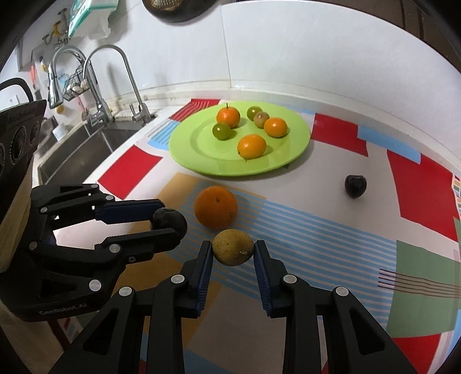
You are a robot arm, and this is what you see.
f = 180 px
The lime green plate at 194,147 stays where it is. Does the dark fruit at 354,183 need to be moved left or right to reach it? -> left
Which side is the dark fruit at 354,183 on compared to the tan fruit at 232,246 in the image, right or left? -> right
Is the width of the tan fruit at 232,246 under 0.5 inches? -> No
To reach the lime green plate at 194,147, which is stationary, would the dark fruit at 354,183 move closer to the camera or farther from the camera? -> farther
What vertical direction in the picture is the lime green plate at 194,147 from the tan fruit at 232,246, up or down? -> up
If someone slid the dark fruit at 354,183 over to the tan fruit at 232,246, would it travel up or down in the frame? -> down
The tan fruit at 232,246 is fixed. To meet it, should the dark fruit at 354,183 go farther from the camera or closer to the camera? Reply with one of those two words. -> closer
